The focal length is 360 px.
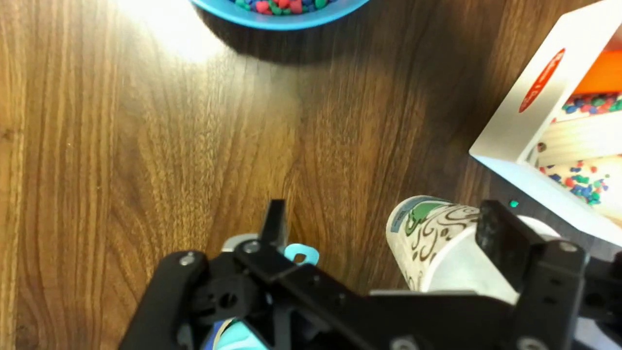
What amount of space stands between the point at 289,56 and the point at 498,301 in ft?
0.743

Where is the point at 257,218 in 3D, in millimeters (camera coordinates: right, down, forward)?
(-46, 34, 290)

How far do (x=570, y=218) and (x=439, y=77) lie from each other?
0.165m

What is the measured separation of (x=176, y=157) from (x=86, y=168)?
67mm

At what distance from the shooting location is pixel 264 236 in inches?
4.93

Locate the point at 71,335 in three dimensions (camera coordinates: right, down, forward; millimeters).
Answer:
(-198, 130, 292)

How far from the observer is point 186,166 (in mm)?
277

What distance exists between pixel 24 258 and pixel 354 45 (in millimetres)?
305

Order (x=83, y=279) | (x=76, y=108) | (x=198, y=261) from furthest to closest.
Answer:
(x=83, y=279) > (x=76, y=108) > (x=198, y=261)

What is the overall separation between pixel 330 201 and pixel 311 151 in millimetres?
44

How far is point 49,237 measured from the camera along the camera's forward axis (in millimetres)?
277

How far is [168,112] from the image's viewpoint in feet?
0.883

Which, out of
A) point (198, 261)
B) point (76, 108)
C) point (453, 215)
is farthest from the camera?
point (76, 108)

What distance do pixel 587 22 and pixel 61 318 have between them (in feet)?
1.497

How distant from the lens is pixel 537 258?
0.343ft

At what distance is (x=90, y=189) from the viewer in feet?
0.897

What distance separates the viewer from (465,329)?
0.083 meters

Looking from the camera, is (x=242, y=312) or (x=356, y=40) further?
(x=356, y=40)

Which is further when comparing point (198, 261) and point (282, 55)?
point (282, 55)

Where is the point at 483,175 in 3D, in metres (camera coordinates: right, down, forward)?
(0.145, -0.001, 0.303)

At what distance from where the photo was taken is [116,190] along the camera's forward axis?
10.84 inches

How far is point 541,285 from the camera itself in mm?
89

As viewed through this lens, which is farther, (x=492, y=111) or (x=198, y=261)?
(x=492, y=111)
